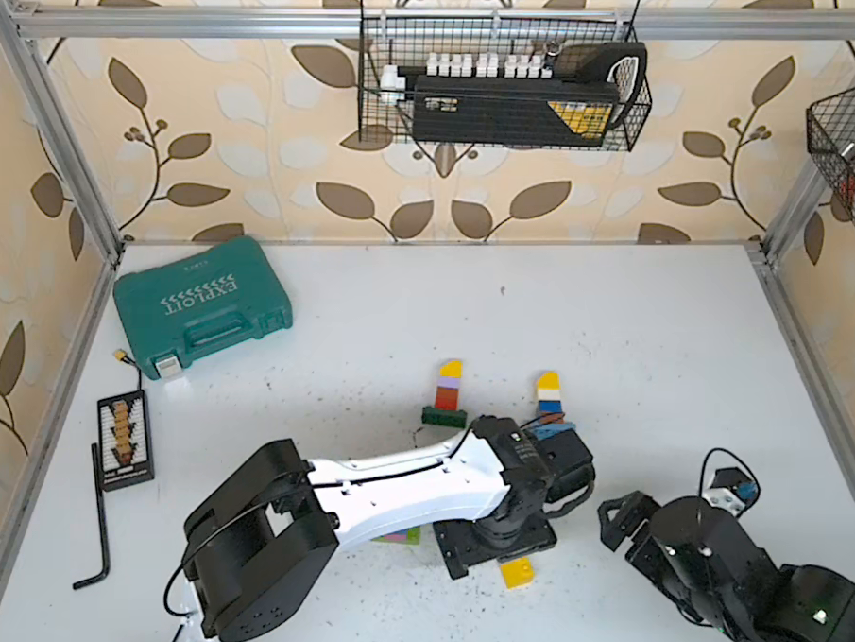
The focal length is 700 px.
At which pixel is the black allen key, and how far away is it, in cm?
(95, 452), 95.9 cm
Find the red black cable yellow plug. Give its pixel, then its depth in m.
(119, 354), 1.077 m
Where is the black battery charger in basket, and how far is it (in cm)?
(581, 95), 82.8 cm
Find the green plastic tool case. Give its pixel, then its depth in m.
(174, 312), 1.071 m
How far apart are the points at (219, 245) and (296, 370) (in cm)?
27.2
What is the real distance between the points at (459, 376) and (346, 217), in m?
0.359
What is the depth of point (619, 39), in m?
0.927
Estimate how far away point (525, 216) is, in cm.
120.9
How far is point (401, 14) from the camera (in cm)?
91.5
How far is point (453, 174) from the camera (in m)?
1.148
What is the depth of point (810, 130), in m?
0.888
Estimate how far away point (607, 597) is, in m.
0.852
